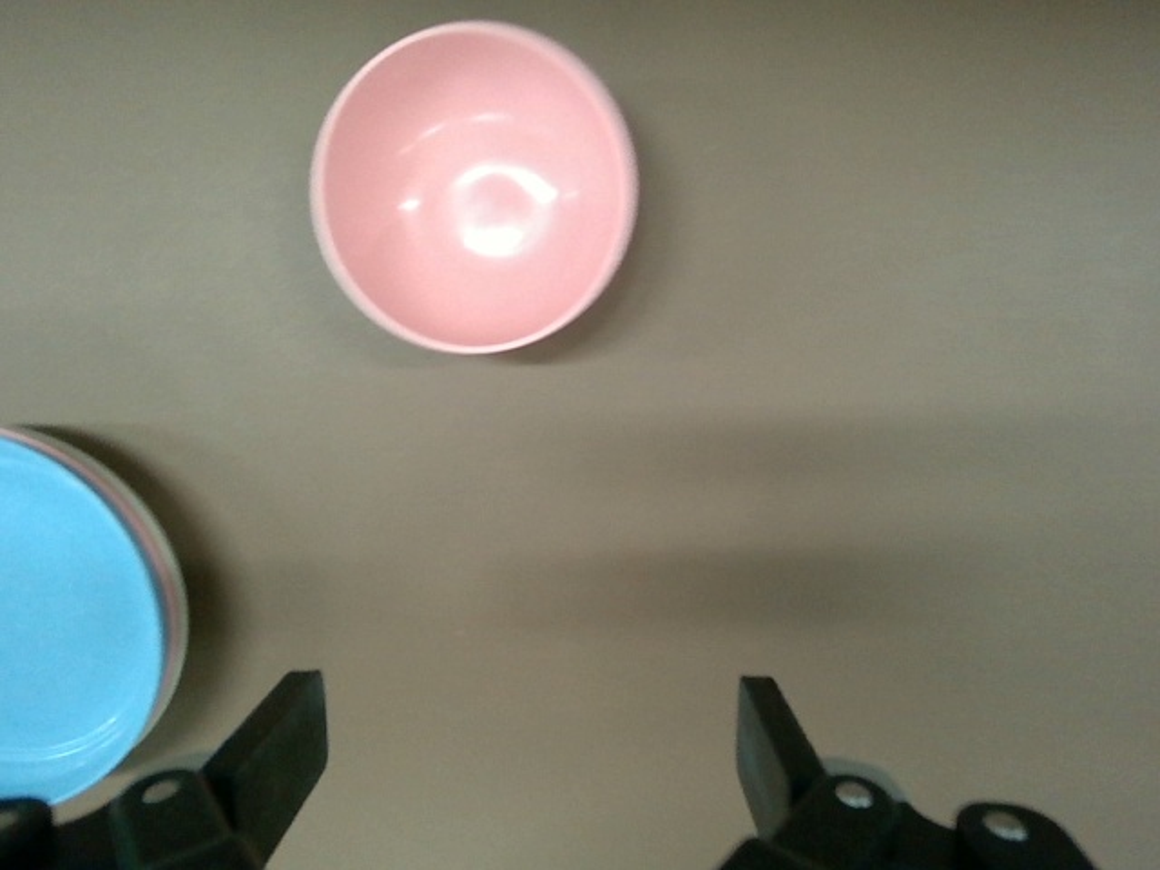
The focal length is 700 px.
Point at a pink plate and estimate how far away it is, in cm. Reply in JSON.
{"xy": [473, 173], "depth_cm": 34.1}
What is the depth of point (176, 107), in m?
0.350
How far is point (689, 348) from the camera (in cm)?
35.7
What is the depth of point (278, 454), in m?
0.370
